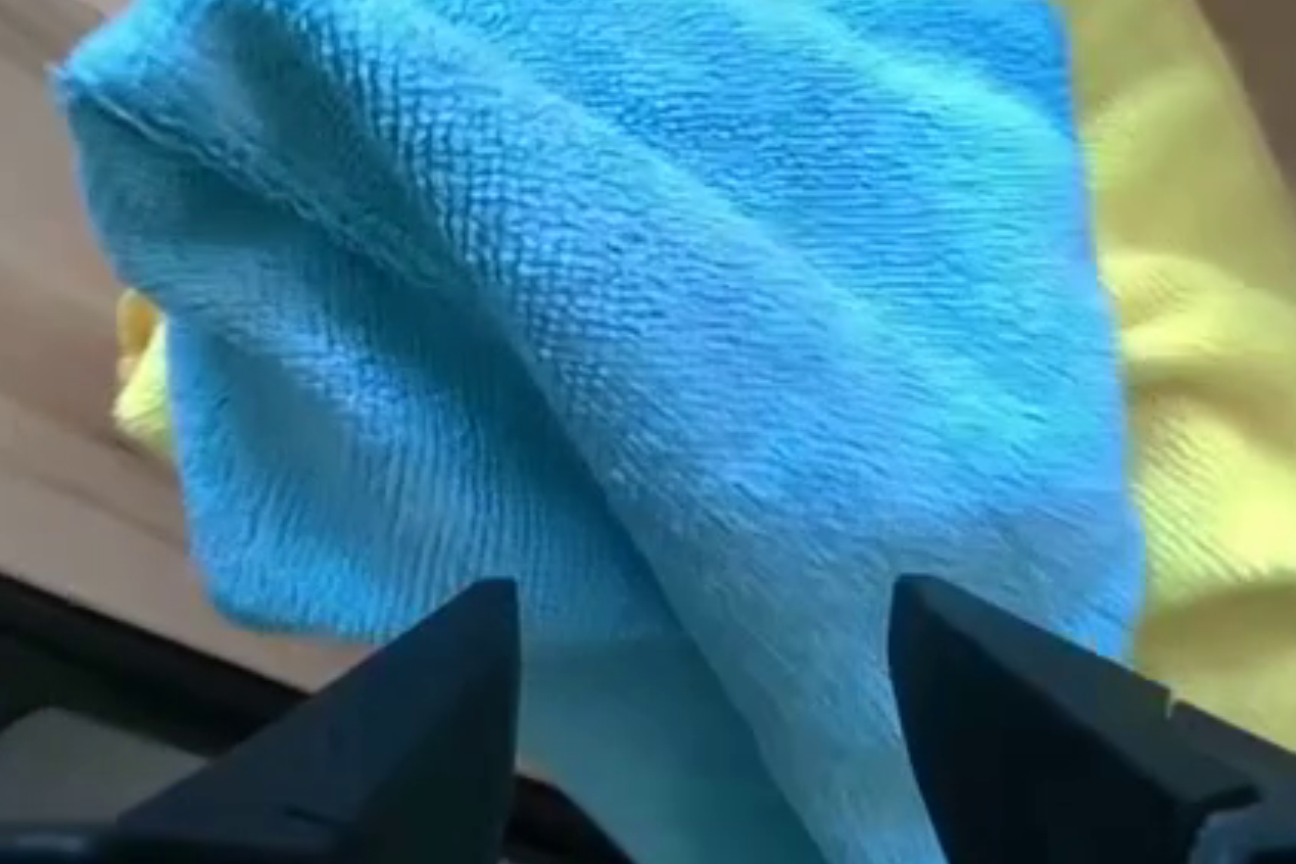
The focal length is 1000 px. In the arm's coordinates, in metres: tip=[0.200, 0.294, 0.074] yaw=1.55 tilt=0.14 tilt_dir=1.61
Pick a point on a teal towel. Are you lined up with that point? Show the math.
Teal towel: at (602, 243)
Going straight down, the gripper lands at: (683, 536)
Gap right in the picture ≈ -0.011 m
Gap up in the picture ≈ 0.038 m
Picture right, in the arm's axes = (cos(yaw), sin(yaw)) = (cos(1.55), sin(1.55)) = (0.021, 1.000)
Picture up, in the arm's axes = (-sin(yaw), cos(yaw)) = (-1.000, 0.021)
Move = gap right * picture right + gap up * picture up = -0.011 * (0.021, 1.000) + 0.038 * (-1.000, 0.021) = (-0.038, -0.010) m
New position = tip + move = (0.200, 0.294) + (-0.038, -0.010) = (0.162, 0.284) m
Distance to move = sqrt((-0.038)^2 + (-0.010)^2) = 0.039 m
Lined up (within 0.02 m)? 0.039 >= 0.02, so no
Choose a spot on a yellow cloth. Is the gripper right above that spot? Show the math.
Yellow cloth: at (1276, 461)
Going straight down, the gripper lands at: (683, 536)
Gap right in the picture ≈ 0.109 m
Gap up in the picture ≈ -0.005 m (as if seen from straight overhead; perspective puts the point's pixel above the landing spot)
Picture right, in the arm's axes = (cos(yaw), sin(yaw)) = (cos(1.55), sin(1.55)) = (0.021, 1.000)
Picture up, in the arm's axes = (-sin(yaw), cos(yaw)) = (-1.000, 0.021)
Move = gap right * picture right + gap up * picture up = 0.109 * (0.021, 1.000) + (-0.005) * (-1.000, 0.021) = (0.007, 0.109) m
New position = tip + move = (0.200, 0.294) + (0.007, 0.109) = (0.207, 0.403) m
Distance to move = sqrt(0.007^2 + 0.109^2) = 0.109 m
Lined up (within 0.02 m)? 0.109 >= 0.02, so no
